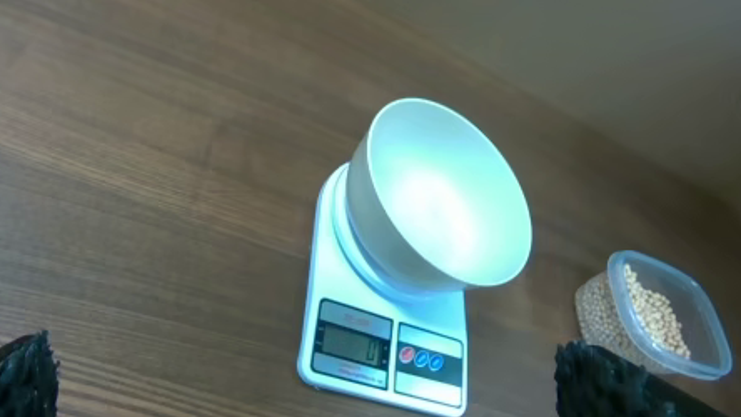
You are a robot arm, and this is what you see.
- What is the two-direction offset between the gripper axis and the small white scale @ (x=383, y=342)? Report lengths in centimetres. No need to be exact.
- Move 5 centimetres to the right and 23 centimetres down.
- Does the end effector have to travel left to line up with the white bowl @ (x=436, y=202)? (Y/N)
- N.
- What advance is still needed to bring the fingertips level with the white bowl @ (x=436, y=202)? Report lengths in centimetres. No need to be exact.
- About 37 centimetres.
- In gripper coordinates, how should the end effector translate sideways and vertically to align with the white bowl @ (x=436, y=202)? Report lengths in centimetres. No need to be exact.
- The in-plane displacement from the gripper axis to the white bowl @ (x=436, y=202) amounts to 11 centimetres to the right and 17 centimetres down.
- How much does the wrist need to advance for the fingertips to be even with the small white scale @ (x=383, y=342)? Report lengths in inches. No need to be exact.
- 10 inches in the pointing direction.
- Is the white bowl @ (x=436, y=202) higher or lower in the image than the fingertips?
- The white bowl @ (x=436, y=202) is higher in the image.
